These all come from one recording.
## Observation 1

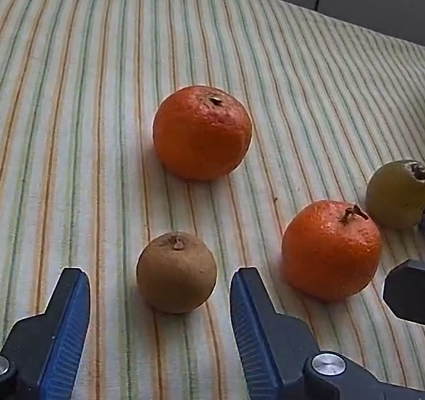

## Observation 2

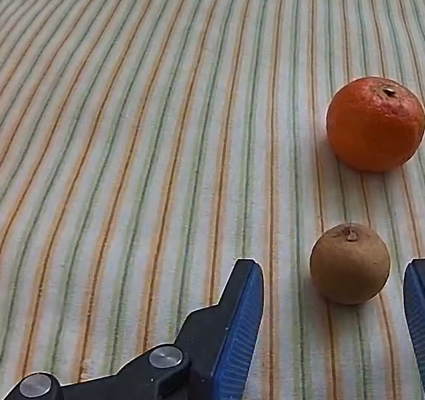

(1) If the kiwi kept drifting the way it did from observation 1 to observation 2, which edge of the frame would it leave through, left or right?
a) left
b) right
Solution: b
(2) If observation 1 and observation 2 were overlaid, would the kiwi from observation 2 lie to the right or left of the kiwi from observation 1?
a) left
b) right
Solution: b
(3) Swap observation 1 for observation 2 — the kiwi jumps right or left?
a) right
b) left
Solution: a
